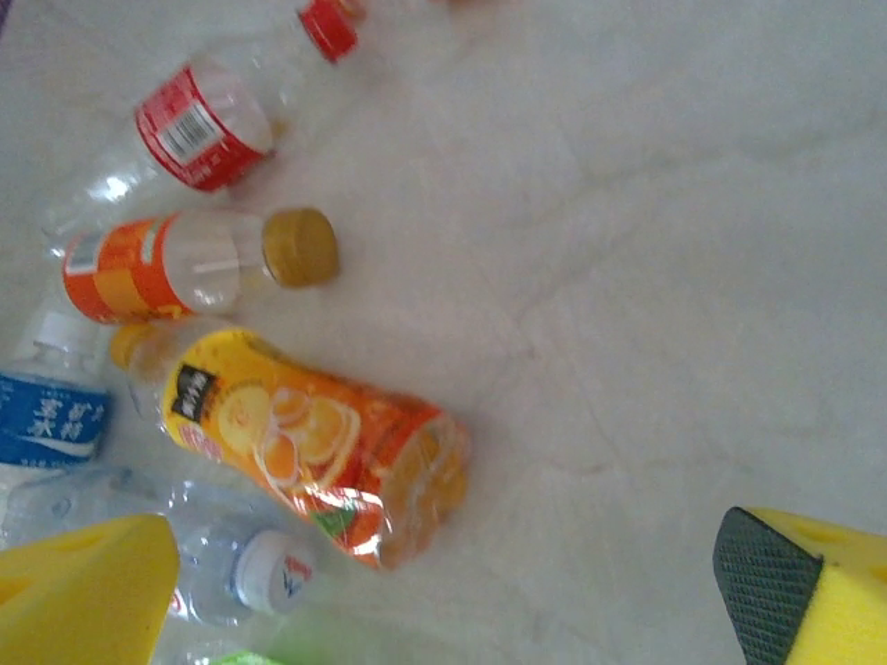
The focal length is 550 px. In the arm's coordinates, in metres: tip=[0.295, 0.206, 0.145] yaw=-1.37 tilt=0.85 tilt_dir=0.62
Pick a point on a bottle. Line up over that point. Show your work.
Bottle: at (365, 460)
Going straight down, the gripper lands at: (592, 518)
Offset right in the picture ≈ -0.062 m
Offset up in the picture ≈ 0.020 m
Picture right, in the arm's axes = (cos(yaw), sin(yaw)) = (cos(-1.37), sin(-1.37)) = (0.199, -0.980)
Picture up, in the arm's axes = (-sin(yaw), cos(yaw)) = (0.980, 0.199)
Move = offset right × picture right + offset up × picture up = -0.062 × (0.199, -0.980) + 0.020 × (0.980, 0.199) = (0.007, 0.065) m
Goal = tip + move = (0.295, 0.206) + (0.007, 0.065) = (0.302, 0.271) m
Length of the move = √(0.007² + 0.065²) = 0.065 m
Lined up before moving (within 0.02 m)? 0.065 ≥ 0.02, so no
